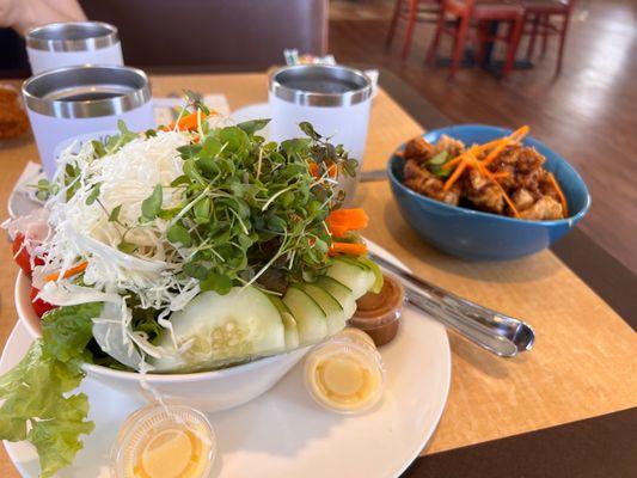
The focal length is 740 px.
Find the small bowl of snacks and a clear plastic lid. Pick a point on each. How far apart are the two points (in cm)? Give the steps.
Small bowl of snacks: at (485, 191), depth ≈ 51.7 cm
Clear plastic lid: at (345, 373), depth ≈ 40.2 cm
Offset in the image plane ≈ 14.8 cm
Depth offset = 51.7 − 40.2 = 11.5 cm
Straight-line distance = √(offset in the image plane² + depth offset²) = √(14.8² + 11.5²) = 18.7 cm
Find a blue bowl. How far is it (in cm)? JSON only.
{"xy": [485, 225], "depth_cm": 48.5}
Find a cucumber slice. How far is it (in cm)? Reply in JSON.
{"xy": [222, 331], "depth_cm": 33.8}
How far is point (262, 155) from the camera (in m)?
0.378
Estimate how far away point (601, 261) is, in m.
0.543
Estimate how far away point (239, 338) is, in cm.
33.5
